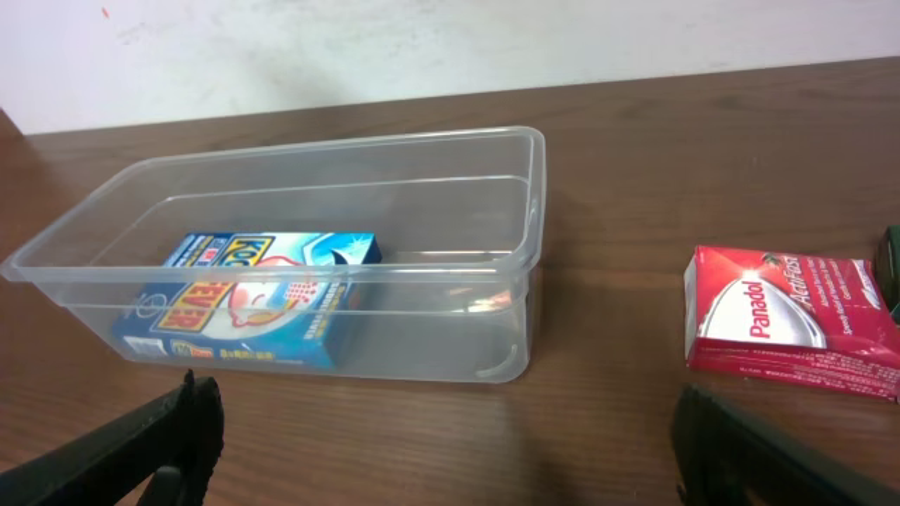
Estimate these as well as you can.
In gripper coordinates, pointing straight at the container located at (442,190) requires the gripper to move down.
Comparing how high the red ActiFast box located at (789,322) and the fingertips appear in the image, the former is higher.
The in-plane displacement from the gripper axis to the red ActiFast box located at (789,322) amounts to 16.5 cm right and 5.1 cm down.
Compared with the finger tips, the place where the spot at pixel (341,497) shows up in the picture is lower.
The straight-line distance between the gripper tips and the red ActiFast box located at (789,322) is 20.7 cm.
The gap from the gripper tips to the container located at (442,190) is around 23.5 cm.
